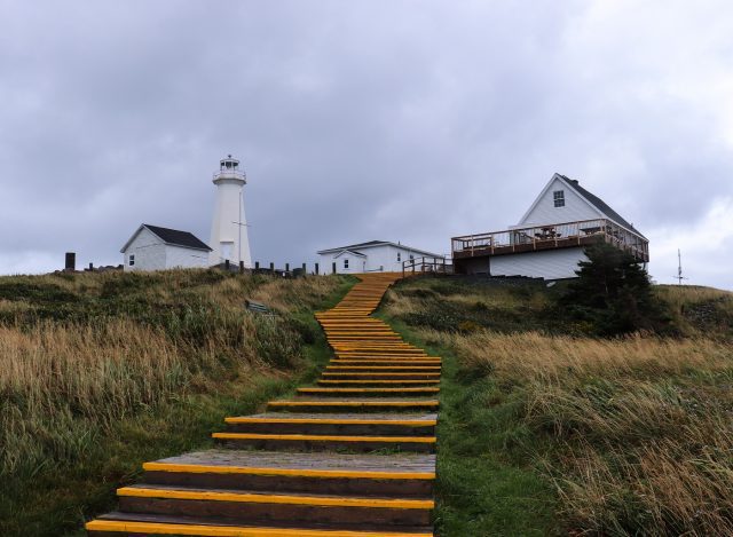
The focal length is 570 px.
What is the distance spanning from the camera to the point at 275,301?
748 inches

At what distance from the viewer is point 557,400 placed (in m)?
6.80

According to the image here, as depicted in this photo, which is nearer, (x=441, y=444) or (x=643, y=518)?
(x=643, y=518)

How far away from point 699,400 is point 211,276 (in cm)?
2375

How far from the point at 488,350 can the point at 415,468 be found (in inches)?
246

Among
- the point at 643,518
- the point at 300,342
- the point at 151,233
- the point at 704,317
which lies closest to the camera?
the point at 643,518

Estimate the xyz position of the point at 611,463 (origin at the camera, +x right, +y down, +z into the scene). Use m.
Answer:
(2.16, 1.72, 5.07)

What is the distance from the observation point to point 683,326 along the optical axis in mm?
24734

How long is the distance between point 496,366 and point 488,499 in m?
4.83

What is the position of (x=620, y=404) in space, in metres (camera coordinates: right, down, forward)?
(2.61, 1.40, 5.89)

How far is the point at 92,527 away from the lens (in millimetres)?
4367

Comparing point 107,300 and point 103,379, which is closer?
point 103,379

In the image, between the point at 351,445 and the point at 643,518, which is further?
the point at 351,445

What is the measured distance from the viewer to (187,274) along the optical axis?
27.7 m

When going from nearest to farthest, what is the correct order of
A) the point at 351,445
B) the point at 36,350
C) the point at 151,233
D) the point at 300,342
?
the point at 351,445 < the point at 36,350 < the point at 300,342 < the point at 151,233

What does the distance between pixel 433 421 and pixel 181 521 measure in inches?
124

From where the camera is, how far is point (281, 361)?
1082 cm

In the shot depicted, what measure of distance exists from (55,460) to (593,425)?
5388 millimetres

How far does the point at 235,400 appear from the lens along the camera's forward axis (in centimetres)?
802

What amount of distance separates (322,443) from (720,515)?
3.77m

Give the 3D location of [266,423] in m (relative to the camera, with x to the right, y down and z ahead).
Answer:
(-1.20, 1.85, 6.84)

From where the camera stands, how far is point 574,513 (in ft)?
14.2

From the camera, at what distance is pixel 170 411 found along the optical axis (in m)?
7.07
